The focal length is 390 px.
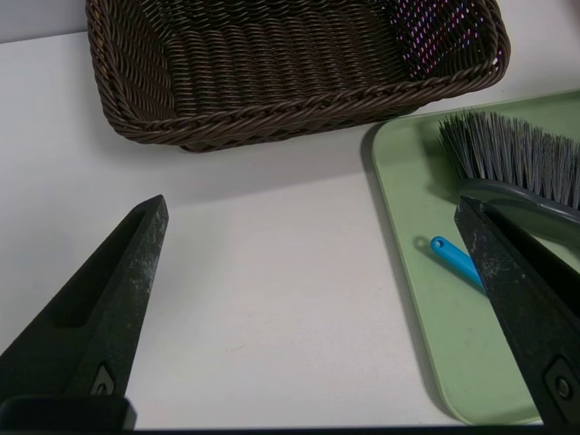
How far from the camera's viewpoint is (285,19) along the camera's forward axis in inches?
15.76

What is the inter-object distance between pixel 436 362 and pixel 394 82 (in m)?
0.258

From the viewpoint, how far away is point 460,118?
13.34 inches

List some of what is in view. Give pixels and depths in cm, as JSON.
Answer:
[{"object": "dark brown basket", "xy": [289, 66], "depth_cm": 38.5}, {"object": "blue handle", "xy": [455, 259], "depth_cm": 31.9}, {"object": "green-handled brush", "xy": [537, 175], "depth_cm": 31.7}]

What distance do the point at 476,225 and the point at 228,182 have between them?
272 mm

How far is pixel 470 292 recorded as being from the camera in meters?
0.330

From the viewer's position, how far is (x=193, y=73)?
0.376 m

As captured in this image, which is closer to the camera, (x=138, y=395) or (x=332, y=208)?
(x=138, y=395)

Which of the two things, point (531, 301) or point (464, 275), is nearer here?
point (531, 301)

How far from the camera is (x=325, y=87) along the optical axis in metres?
0.379

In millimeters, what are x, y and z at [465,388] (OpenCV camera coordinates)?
(138, 134, 306)

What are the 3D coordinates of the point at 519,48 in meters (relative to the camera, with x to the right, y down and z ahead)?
(0.245, -0.181, 0.417)

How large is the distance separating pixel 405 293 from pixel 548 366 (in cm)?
25.5

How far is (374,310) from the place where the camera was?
325 mm

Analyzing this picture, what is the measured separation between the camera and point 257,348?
12.30 inches

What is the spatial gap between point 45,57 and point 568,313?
0.480m

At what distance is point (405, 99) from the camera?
275 mm

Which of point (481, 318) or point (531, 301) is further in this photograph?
point (481, 318)
